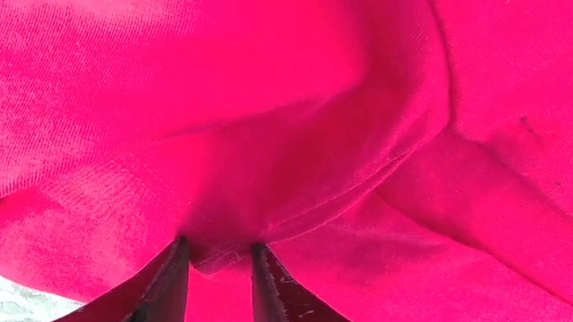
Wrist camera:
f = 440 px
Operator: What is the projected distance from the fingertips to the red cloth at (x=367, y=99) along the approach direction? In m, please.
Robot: ~0.008 m.
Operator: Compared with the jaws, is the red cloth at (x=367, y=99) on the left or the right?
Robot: Right.
